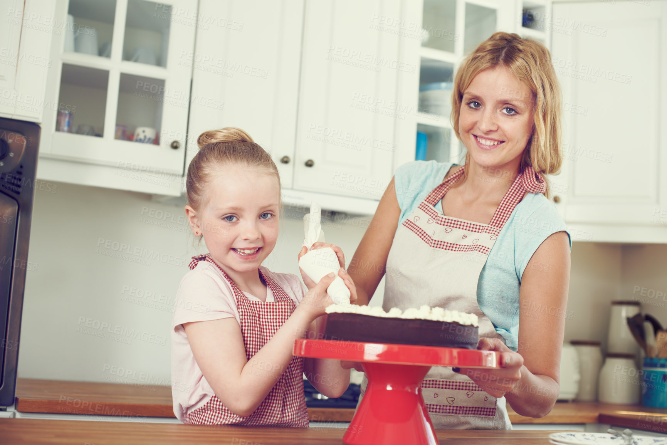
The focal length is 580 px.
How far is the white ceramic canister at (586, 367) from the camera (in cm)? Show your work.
Endpoints: (585, 340), (591, 401)
Physical size ≈ 25.8 cm
Apparent size = √((591 - 585)² + (401 - 340)²) = 61 px
Distance from the camera = focal length × physical size / apparent size = 580 × 25.8 / 61 = 245.3 cm
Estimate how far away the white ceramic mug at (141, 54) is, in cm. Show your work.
Endpoints: (131, 57), (157, 62)
Physical size ≈ 8.1 cm
Apparent size = √((157 - 131)² + (62 - 57)²) = 26 px
Distance from the camera = focal length × physical size / apparent size = 580 × 8.1 / 26 = 180.7 cm
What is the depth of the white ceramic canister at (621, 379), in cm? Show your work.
Endpoints: (620, 353), (620, 404)
Physical size ≈ 21.0 cm
Apparent size = 404 - 353 = 51 px
Distance from the camera = focal length × physical size / apparent size = 580 × 21.0 / 51 = 238.8 cm
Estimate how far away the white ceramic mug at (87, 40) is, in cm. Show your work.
Endpoints: (86, 26), (86, 54)
Physical size ≈ 8.2 cm
Apparent size = 54 - 26 = 28 px
Distance from the camera = focal length × physical size / apparent size = 580 × 8.2 / 28 = 169.9 cm
